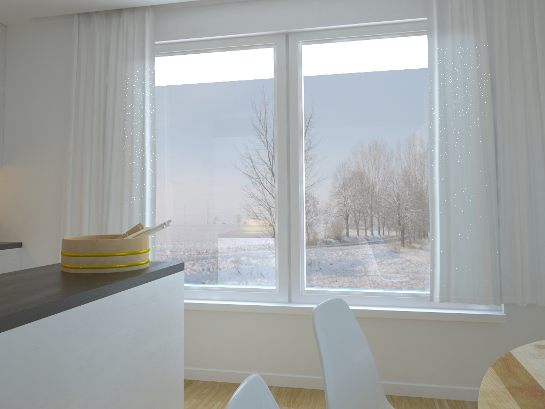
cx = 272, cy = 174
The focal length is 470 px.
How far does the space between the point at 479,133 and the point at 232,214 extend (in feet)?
5.72

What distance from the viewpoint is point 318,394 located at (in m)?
3.04

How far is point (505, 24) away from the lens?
2957 mm

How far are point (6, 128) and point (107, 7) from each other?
130cm

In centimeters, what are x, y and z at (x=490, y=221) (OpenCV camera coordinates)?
(133, 28, 287)

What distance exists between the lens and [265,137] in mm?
3423

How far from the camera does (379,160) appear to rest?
3239 mm

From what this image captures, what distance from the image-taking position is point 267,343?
3234 millimetres

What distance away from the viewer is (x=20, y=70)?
3803 millimetres

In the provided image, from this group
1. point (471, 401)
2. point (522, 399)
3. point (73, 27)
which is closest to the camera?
point (522, 399)

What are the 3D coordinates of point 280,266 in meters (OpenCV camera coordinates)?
(0.06, 0.64, 3.31)

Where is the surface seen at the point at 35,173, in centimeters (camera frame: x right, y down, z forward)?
(-187, -1, 371)

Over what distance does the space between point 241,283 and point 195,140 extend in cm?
111

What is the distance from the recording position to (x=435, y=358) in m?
3.00

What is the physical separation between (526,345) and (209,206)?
2.31 metres

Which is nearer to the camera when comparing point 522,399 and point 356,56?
point 522,399

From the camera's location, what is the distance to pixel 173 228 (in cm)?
353

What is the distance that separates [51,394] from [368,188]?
2.35 m

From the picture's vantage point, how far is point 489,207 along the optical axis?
2.88m

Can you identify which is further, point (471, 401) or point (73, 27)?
point (73, 27)

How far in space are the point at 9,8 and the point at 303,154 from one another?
8.03 ft

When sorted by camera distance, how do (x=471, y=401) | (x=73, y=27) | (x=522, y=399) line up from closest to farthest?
(x=522, y=399) < (x=471, y=401) < (x=73, y=27)

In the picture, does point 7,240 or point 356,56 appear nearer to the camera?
point 356,56
